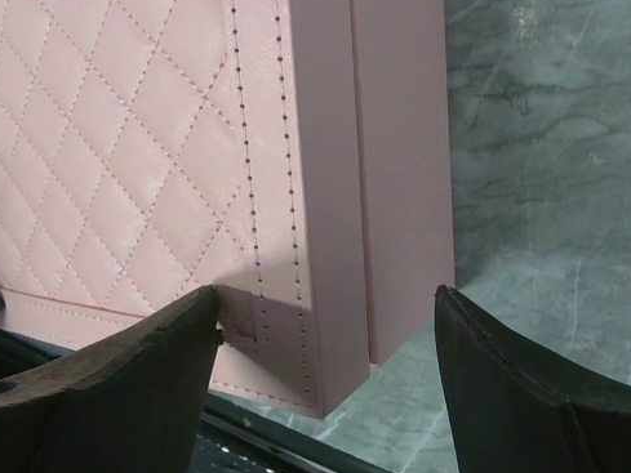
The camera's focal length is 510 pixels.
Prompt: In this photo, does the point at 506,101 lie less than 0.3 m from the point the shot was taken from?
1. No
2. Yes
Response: 2. Yes

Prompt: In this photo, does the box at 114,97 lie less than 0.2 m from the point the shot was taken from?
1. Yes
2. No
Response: 1. Yes

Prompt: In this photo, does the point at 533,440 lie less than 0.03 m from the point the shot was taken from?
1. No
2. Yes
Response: 1. No

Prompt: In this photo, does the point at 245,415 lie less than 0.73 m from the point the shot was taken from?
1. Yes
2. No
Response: 1. Yes

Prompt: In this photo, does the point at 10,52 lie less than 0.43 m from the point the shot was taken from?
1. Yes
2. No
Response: 1. Yes

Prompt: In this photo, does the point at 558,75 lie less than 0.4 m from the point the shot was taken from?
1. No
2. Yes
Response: 2. Yes

